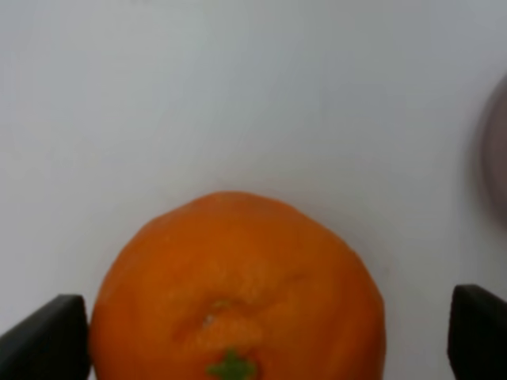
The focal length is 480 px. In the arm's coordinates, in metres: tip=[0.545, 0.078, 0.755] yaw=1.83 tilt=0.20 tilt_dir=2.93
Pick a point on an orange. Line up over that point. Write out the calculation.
Orange: at (238, 286)
Spot straight below the gripper: (271, 315)
Error right in the image ≈ -0.009 m
Error up in the image ≈ 0.017 m
Image right, in the arm's axes = (cos(yaw), sin(yaw)) = (cos(1.83), sin(1.83)) = (-0.256, 0.967)
Image up, in the arm's axes = (-sin(yaw), cos(yaw)) = (-0.967, -0.256)
Move = error right * image right + error up * image up = -0.009 * (-0.256, 0.967) + 0.017 * (-0.967, -0.256) = (-0.014, -0.013) m
New position = tip + move = (0.545, 0.078) + (-0.014, -0.013) = (0.531, 0.065) m
Length of the move = sqrt((-0.014)^2 + (-0.013)^2) = 0.019 m
Lined up before the move (within 0.02 m)? 0.019 < 0.02, so yes
